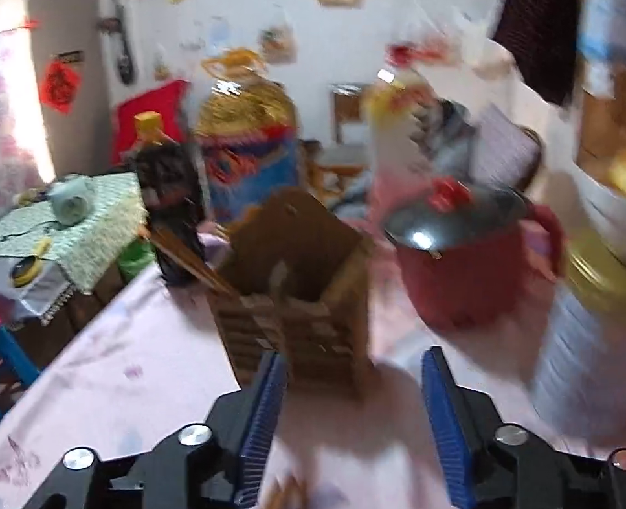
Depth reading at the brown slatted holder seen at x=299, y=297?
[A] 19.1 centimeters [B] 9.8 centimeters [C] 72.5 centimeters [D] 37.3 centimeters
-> [D]
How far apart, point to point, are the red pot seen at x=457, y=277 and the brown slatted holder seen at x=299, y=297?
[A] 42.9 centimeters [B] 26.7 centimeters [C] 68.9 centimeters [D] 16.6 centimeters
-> [D]
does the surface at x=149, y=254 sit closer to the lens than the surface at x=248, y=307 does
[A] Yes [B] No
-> [B]
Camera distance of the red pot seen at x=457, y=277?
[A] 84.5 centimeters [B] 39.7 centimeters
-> [B]
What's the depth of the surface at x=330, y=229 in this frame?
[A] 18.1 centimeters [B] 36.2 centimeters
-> [B]
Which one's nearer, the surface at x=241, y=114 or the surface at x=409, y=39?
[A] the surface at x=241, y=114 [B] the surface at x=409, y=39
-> [A]
